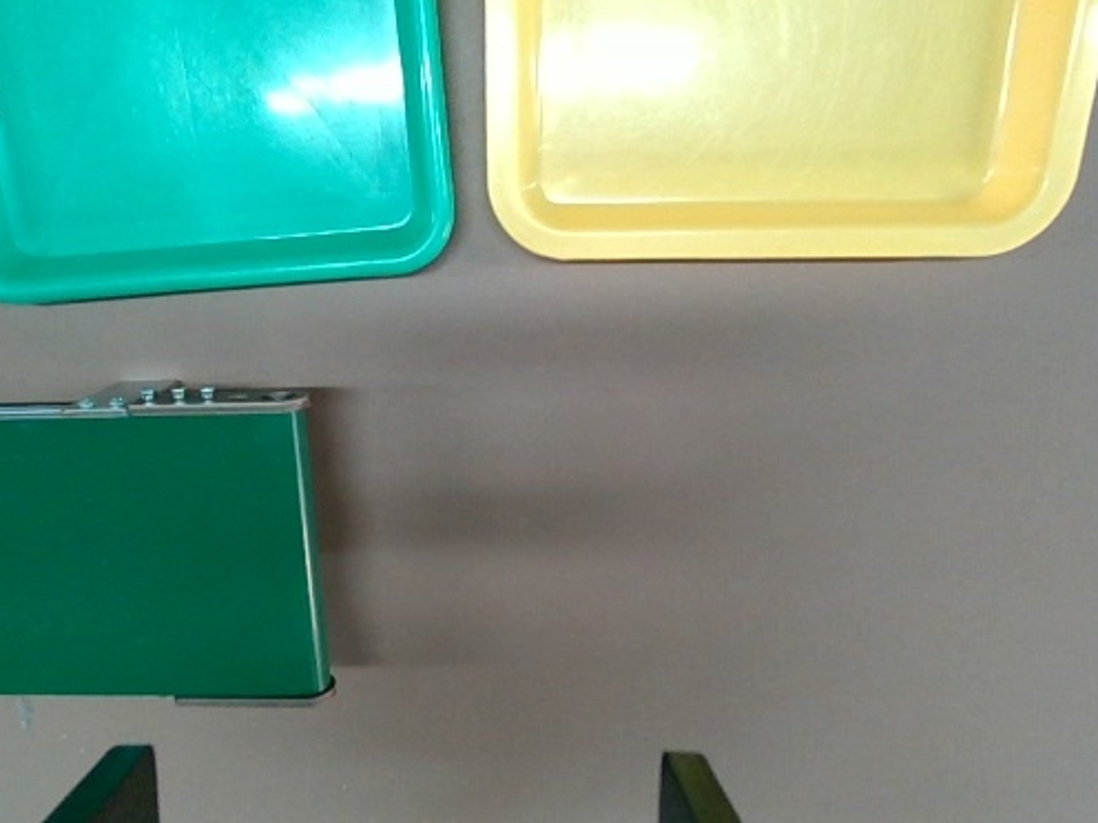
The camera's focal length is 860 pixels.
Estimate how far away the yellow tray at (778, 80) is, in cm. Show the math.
Physical size ≈ 26.9 cm
Opposite edges: (485, 94), (1094, 94)
Size in the image = 1094 − 485 = 609 px
Distance = focal length × physical size ÷ size in the image = 860 × 26.9 ÷ 609 = 38.0 cm
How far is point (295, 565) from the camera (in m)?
0.421
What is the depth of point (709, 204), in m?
0.417
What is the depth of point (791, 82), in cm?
40.0
